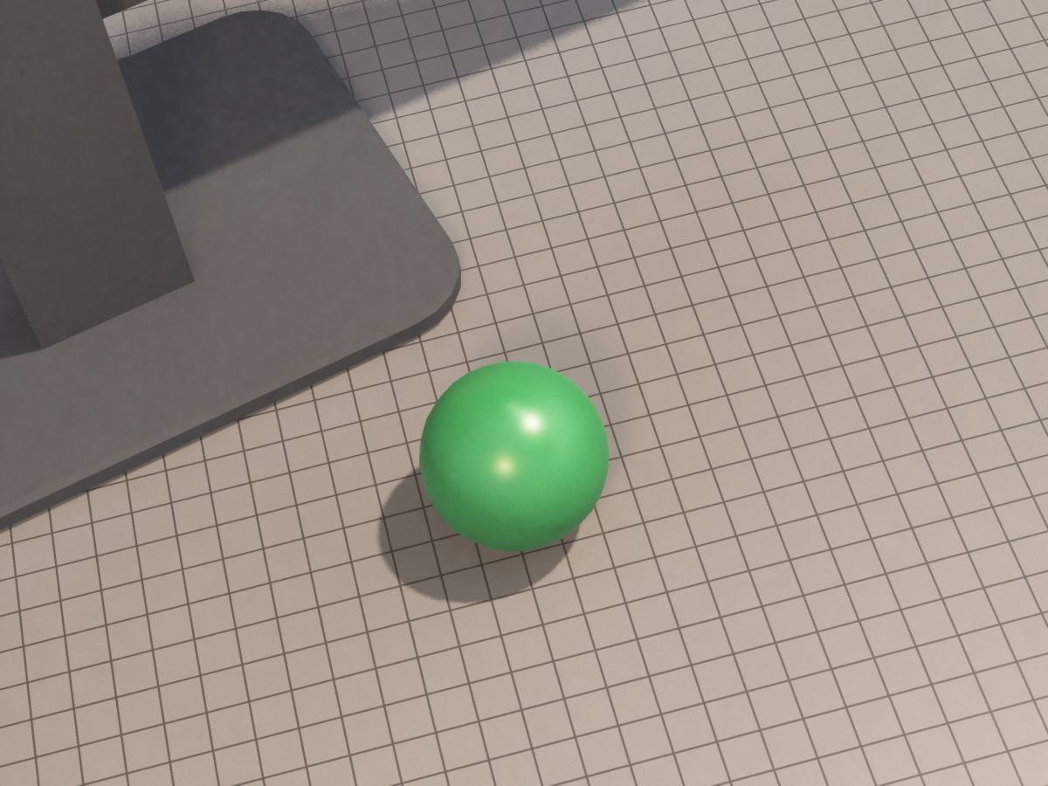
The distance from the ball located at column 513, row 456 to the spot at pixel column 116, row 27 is 11.6 inches.
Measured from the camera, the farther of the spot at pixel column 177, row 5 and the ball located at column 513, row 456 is the spot at pixel column 177, row 5.
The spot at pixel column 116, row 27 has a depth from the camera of 30.6 inches.
